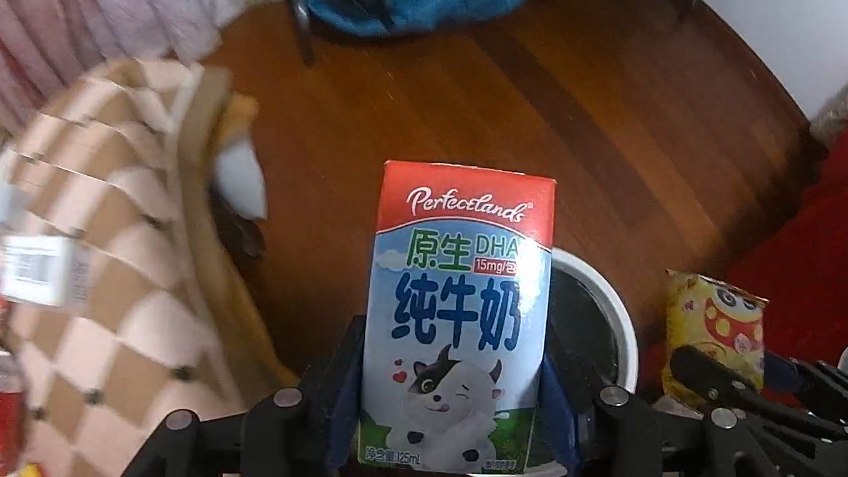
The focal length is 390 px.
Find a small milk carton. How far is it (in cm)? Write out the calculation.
Location: (464, 237)
Edges: (367, 310), (545, 328)
Size in the image = √((545 − 367)² + (328 − 310)²) = 179 px
Real size ≈ 4.8 cm
Distance from the camera = focal length × real size ÷ size in the image = 390 × 4.8 ÷ 179 = 10.5 cm
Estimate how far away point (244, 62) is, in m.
0.814
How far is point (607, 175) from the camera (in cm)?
79.0
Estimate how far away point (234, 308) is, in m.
0.326
